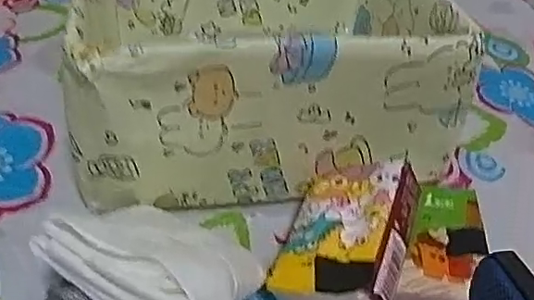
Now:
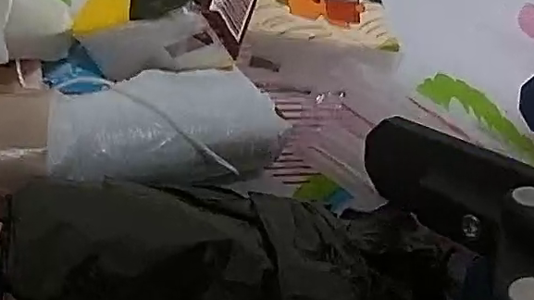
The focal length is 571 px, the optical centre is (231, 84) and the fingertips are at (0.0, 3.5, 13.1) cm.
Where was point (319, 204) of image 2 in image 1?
out of view
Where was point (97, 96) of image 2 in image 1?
out of view
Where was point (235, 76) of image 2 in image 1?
out of view
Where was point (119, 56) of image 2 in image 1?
out of view
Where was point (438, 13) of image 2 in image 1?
[528, 236]
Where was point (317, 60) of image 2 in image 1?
out of view
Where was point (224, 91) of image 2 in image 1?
out of view
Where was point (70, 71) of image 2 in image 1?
out of view
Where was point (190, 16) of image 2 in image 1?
[360, 296]
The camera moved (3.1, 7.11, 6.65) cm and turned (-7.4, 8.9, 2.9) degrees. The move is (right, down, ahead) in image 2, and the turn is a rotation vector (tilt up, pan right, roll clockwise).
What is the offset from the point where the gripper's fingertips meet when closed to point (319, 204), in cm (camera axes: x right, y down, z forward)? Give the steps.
Match in image 1: out of view, so can't triangulate
Estimated depth: about 11.1 cm
Right of the camera = (x - centre x) * depth / focal length = (319 - 231) * 11.1 / 571 = 1.7 cm
Down from the camera = (y - centre y) * depth / focal length = (204 - 84) * 11.1 / 571 = 2.3 cm
Offset = (right, down, depth) - fingertips = (1.7, 2.3, 11.1) - (0.0, 3.5, 13.1) = (1.7, -1.2, -2.0) cm
Between the fingers? maybe
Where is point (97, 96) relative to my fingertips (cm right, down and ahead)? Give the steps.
Match in image 1: out of view, so can't triangulate
Estimated depth: about 14.2 cm
Right of the camera = (x - centre x) * depth / focal length = (97 - 231) * 14.2 / 571 = -3.3 cm
Down from the camera = (y - centre y) * depth / focal length = (96 - 84) * 14.2 / 571 = 0.3 cm
Offset = (right, down, depth) - fingertips = (-3.3, 0.3, 14.2) - (0.0, 3.5, 13.1) = (-3.3, -3.2, 1.1) cm
Between the fingers? no
